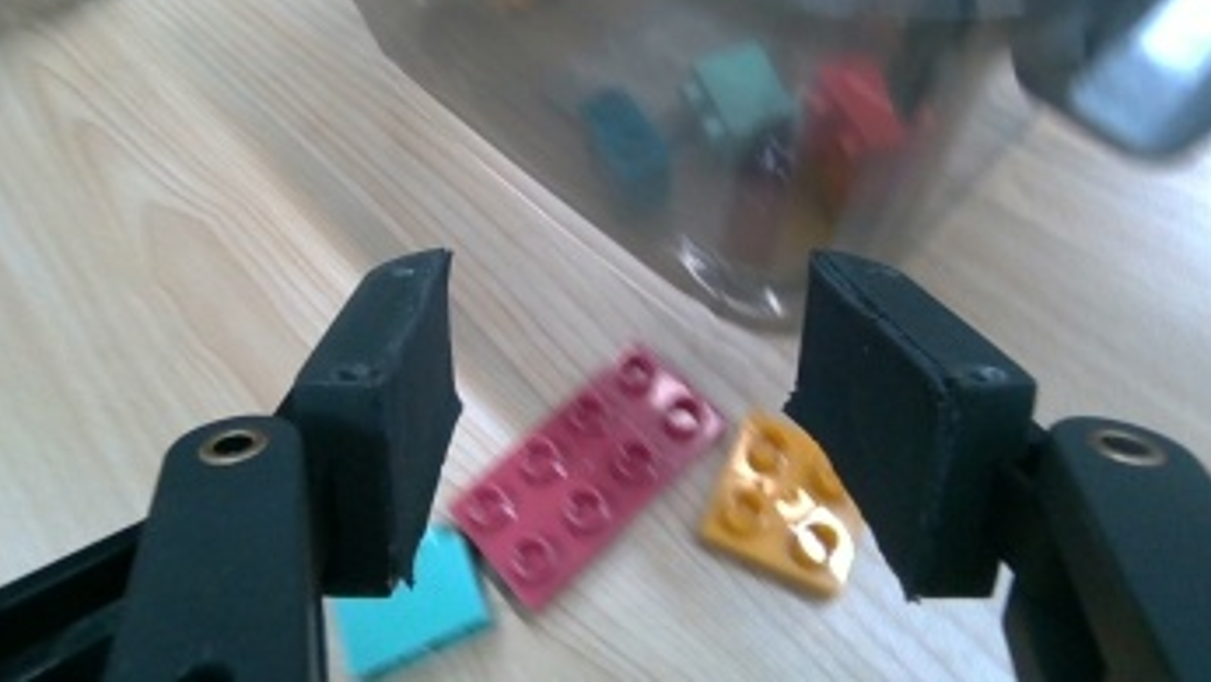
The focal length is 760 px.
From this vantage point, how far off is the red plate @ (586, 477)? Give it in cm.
17.8 cm

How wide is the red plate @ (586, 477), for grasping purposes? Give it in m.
0.030 m

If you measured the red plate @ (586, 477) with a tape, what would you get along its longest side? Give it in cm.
6.2 cm

